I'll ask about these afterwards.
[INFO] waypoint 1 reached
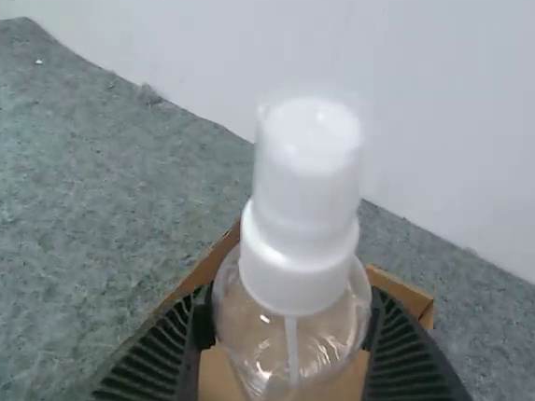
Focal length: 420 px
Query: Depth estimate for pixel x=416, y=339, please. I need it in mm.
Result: 97 mm
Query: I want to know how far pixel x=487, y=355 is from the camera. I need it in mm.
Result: 342 mm
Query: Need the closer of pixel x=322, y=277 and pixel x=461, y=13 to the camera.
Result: Pixel x=322, y=277
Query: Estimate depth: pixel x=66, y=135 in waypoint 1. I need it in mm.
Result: 466 mm
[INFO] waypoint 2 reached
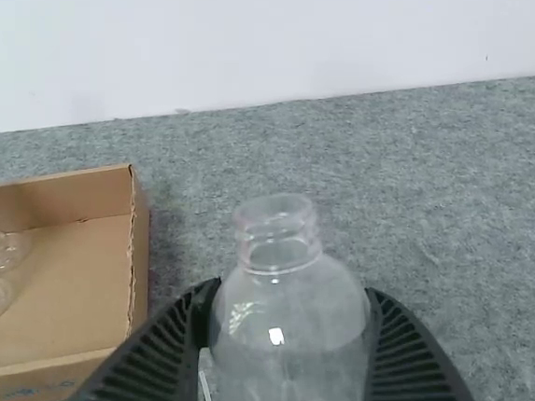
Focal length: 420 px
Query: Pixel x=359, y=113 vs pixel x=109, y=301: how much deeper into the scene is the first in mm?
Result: 147 mm
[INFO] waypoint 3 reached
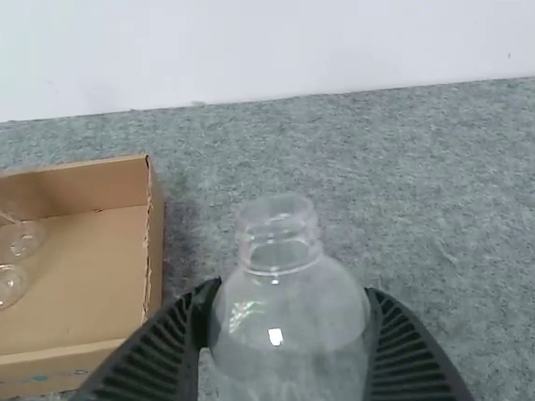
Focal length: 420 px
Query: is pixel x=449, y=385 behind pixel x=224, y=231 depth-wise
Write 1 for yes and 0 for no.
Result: 0
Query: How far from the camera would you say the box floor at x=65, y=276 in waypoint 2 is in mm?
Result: 331 mm
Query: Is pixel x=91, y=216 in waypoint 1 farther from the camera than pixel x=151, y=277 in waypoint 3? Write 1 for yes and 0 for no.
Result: 1
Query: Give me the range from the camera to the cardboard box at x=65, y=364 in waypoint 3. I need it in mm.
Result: 235 mm
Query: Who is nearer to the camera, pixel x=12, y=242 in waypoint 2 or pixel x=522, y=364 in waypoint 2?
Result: Pixel x=522, y=364 in waypoint 2
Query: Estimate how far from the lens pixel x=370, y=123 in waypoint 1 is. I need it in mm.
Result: 427 mm
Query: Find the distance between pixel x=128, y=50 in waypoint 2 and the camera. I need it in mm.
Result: 424 mm
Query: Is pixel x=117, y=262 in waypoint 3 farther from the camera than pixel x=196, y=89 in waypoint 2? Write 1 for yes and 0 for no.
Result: 0
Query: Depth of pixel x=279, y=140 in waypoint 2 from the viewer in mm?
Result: 434 mm
